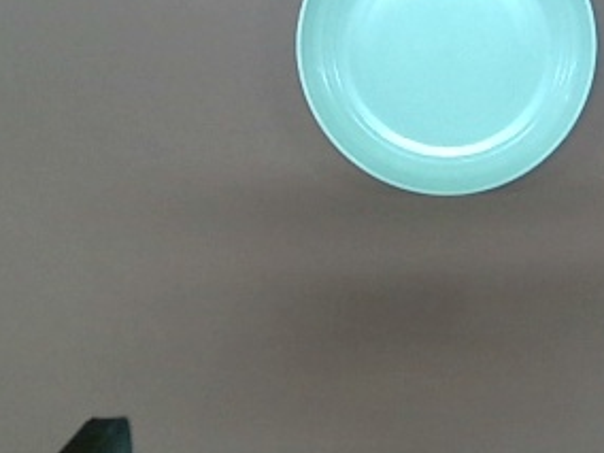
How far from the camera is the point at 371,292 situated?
0.60 meters

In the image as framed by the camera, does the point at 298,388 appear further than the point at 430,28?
Yes

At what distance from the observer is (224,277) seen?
2.040ft

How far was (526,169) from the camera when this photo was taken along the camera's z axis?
1.758 ft

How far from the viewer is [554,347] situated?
0.59m

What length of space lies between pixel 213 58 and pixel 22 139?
152 mm

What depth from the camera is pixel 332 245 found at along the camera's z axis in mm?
601

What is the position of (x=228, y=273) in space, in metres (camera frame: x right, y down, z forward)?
(-0.051, 0.032, 0.621)

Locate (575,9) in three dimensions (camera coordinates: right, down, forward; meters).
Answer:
(0.177, -0.140, 0.507)

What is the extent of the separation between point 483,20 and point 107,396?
394 mm

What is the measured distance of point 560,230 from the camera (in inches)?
22.36

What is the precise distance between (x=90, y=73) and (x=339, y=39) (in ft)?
0.59

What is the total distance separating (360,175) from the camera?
58.3cm

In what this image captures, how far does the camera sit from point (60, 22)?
592 millimetres

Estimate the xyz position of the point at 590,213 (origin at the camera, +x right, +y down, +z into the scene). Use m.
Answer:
(0.202, -0.008, 0.561)

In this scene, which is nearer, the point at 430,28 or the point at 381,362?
the point at 430,28

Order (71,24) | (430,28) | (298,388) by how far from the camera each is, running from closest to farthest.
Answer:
1. (430,28)
2. (71,24)
3. (298,388)

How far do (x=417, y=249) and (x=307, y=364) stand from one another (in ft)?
0.40

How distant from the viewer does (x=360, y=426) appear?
63.5cm

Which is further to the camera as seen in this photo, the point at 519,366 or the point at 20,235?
the point at 20,235

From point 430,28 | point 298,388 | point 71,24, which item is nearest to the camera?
point 430,28

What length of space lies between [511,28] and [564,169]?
0.10m

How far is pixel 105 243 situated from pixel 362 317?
0.19 m
